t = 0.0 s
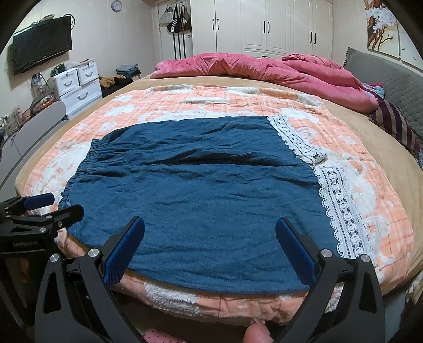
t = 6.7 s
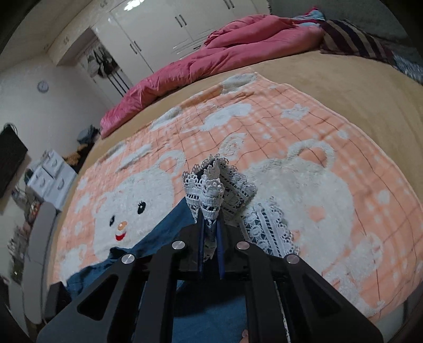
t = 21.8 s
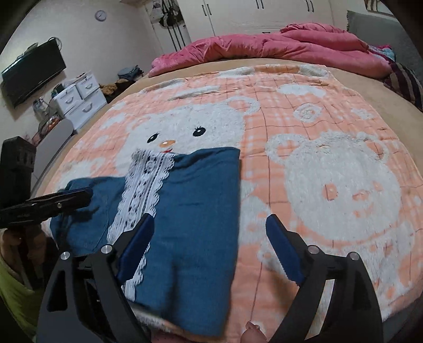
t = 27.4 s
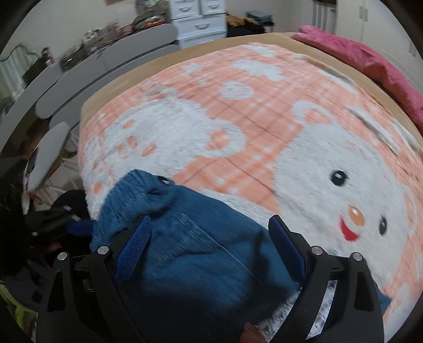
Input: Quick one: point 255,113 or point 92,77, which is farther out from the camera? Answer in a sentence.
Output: It's point 92,77.
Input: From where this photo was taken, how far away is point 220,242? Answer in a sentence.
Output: I'd say 0.122m.
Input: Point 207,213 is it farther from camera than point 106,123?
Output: nope
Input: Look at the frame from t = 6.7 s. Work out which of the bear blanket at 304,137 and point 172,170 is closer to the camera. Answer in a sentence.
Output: The bear blanket at 304,137 is nearer.
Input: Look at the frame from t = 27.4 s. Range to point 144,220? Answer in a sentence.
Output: The camera is 0.106m from point 144,220.
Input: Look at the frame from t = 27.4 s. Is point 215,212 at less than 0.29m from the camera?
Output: yep
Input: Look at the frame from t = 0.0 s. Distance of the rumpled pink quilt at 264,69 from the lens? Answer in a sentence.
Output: That's 0.827m.
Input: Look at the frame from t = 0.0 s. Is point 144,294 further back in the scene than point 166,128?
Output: nope
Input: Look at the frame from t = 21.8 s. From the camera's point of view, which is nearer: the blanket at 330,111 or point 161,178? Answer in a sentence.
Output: Point 161,178 is the nearer one.
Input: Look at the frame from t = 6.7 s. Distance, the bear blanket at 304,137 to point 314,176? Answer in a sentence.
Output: It's about 0.083m.
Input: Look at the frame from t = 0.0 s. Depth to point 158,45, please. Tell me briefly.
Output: 2.512m, roughly.
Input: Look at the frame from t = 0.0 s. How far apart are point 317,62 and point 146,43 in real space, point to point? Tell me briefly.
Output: About 3.023m.
